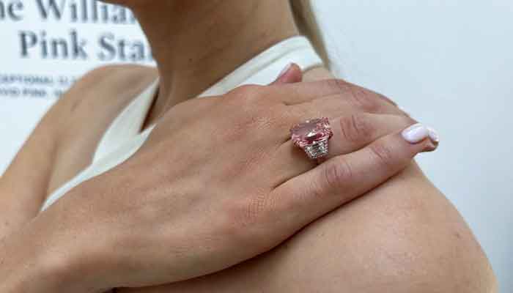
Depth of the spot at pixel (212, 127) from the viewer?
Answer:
Approximately 34.5 cm.
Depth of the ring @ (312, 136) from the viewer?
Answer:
Approximately 31.6 cm.
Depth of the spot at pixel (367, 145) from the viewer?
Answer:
Approximately 32.2 cm.
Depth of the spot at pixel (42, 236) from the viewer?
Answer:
Approximately 36.3 cm.
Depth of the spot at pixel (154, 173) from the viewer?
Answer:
Approximately 34.5 cm.
